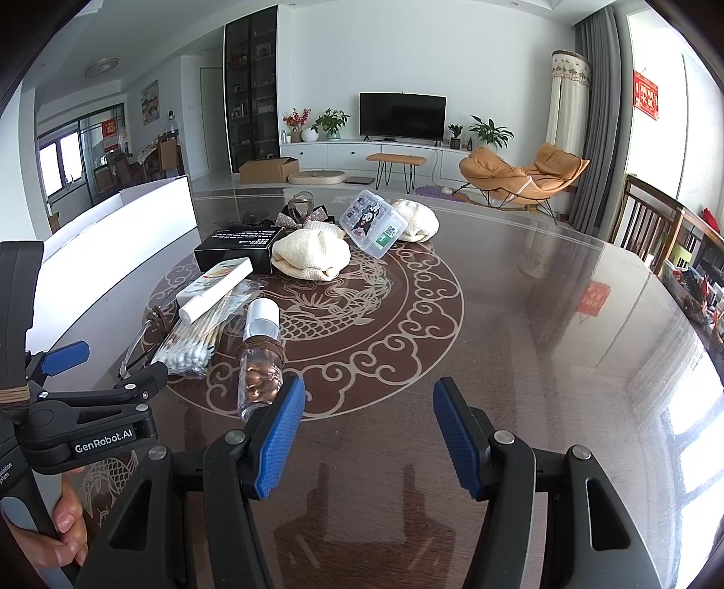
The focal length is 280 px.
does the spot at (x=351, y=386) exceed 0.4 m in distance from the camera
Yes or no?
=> no
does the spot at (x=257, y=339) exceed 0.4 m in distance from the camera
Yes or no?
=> no
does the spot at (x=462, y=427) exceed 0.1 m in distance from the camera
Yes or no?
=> no
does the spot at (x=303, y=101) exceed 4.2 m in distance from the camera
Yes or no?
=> no
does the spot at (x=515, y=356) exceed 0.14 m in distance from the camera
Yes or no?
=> yes
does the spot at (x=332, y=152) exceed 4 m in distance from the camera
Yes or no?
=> no
